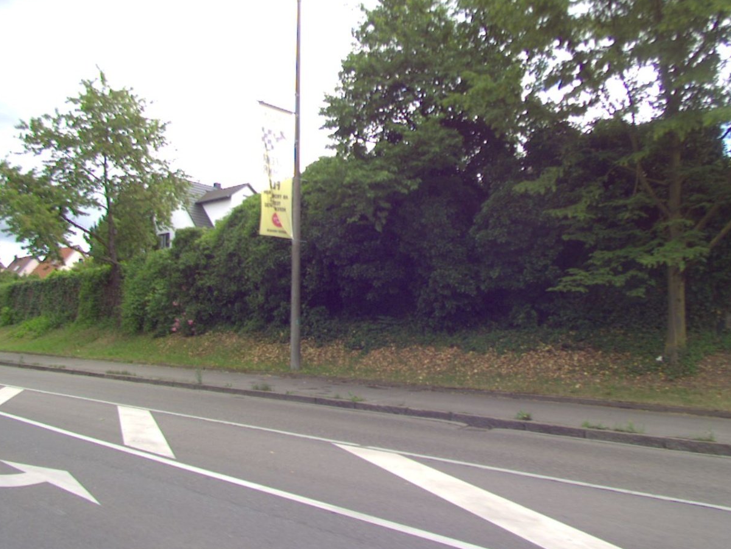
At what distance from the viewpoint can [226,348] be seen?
2124 centimetres

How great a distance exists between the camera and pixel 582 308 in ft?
48.9

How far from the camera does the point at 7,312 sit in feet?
134

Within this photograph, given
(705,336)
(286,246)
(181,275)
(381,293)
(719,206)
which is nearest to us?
(719,206)

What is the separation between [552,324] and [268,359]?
8767 millimetres

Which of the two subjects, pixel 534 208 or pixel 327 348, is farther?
pixel 327 348

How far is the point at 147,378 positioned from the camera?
57.5ft

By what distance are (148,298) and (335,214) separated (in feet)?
40.6

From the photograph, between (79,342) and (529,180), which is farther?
(79,342)

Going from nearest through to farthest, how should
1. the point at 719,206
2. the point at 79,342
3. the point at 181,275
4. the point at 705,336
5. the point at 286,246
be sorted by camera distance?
the point at 719,206
the point at 705,336
the point at 286,246
the point at 181,275
the point at 79,342

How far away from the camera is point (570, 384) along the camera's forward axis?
1266 centimetres

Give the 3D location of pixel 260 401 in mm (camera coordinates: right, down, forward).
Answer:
(-2226, 2618, 12707)

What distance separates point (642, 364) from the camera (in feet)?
41.7

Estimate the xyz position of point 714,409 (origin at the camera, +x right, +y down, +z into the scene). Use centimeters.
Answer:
(585, 219, 1004)

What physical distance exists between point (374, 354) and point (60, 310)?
2674 centimetres

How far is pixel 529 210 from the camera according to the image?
1386 cm

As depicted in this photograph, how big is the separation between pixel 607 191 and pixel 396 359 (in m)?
6.85

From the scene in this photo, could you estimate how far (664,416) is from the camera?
9.87 metres

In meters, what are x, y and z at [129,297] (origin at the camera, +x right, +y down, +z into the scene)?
(-10.23, 0.97, 26.38)

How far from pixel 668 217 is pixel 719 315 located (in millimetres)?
2578

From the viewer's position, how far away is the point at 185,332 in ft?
78.8

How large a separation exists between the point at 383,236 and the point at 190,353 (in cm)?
909

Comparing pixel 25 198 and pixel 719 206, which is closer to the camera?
pixel 719 206
